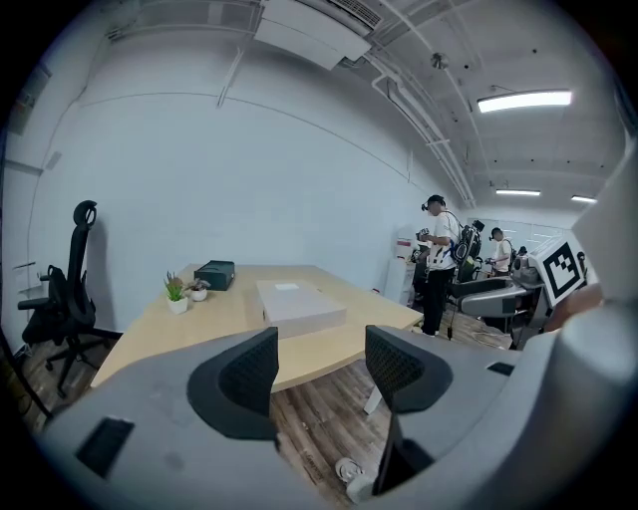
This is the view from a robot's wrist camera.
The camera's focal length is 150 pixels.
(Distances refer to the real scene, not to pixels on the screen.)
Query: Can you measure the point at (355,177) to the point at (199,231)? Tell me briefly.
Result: 59.6 inches
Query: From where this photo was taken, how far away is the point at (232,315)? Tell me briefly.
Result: Looks like 15.9 inches.
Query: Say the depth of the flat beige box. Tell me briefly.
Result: Roughly 17.0 inches from the viewpoint.
